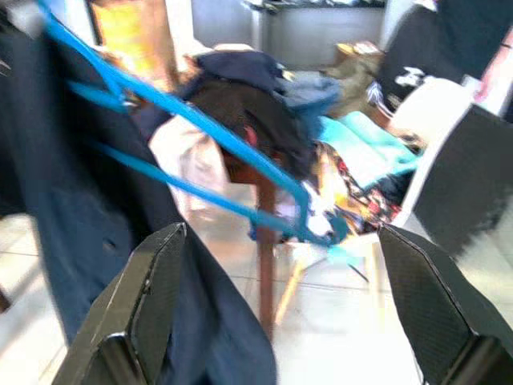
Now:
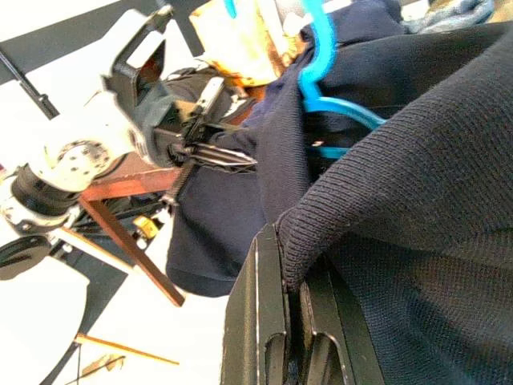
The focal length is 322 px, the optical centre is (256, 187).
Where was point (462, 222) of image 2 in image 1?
moved
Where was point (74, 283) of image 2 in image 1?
out of view
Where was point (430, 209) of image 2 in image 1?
moved
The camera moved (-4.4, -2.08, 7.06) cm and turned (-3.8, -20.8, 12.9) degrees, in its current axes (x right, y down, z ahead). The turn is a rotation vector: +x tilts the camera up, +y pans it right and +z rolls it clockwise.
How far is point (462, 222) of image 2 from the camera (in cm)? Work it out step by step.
Same point in image 1: it moved, so can't triangulate
Depth by eye ≈ 7.3 cm
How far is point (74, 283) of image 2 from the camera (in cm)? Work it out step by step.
Same point in image 1: out of view, so can't triangulate
Depth by eye ≈ 89.9 cm
